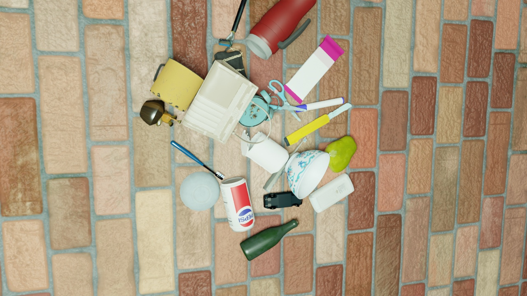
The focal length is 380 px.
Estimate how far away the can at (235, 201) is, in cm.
99.7
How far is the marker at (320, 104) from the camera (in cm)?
105.3
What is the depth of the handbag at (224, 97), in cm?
91.4
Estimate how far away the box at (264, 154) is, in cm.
99.4
